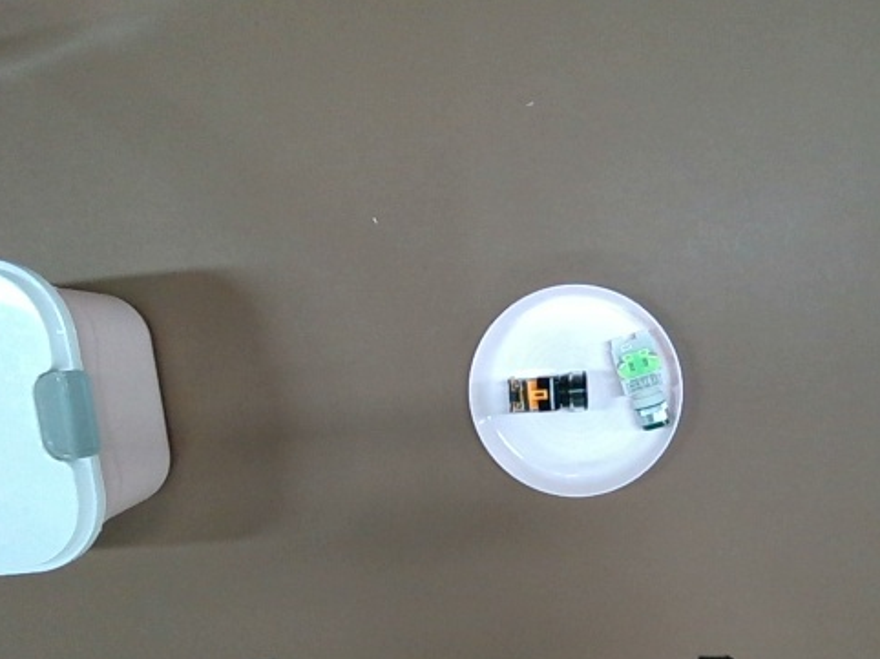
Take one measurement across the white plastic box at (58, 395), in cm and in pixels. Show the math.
Physical size ≈ 20.8 cm
Endpoints: (58, 289), (58, 566)
Size in pixels = 566 − 289 = 277 px
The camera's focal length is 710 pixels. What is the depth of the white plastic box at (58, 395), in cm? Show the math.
Depth = focal length × physical size ÷ size in pixels = 710 × 20.8 ÷ 277 = 53.3 cm
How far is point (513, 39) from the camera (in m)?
0.583
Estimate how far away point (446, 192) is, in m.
0.607
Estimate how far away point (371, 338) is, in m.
0.632
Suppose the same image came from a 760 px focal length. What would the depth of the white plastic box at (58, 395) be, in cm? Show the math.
Depth = focal length × physical size ÷ size in pixels = 760 × 20.8 ÷ 277 = 57.1 cm
